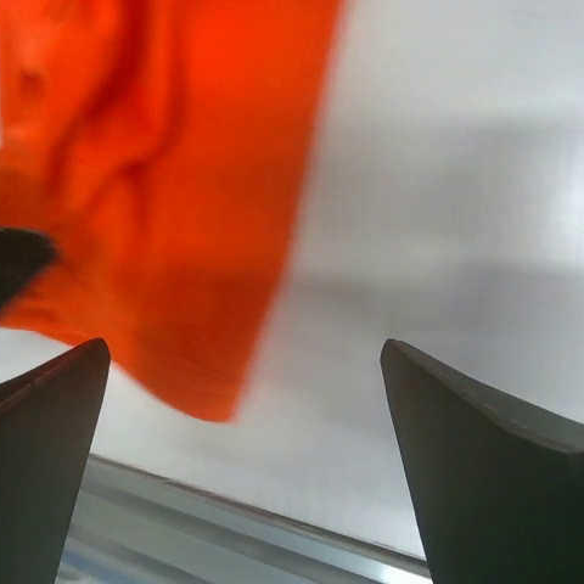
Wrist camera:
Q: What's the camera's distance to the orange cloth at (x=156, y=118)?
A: approximately 17.2 centimetres
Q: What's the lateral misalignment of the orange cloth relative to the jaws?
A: 3.1 centimetres left
